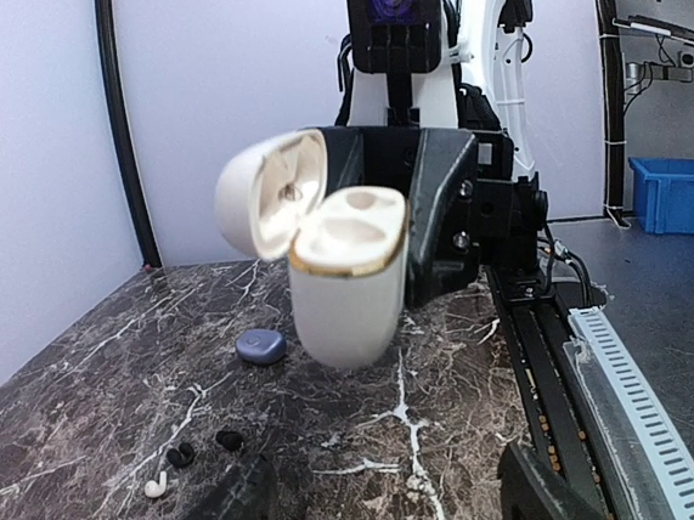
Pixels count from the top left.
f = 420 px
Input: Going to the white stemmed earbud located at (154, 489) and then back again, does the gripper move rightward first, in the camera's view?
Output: no
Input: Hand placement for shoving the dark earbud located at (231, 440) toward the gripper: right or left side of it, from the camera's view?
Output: left
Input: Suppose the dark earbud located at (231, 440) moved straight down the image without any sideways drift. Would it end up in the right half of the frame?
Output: no
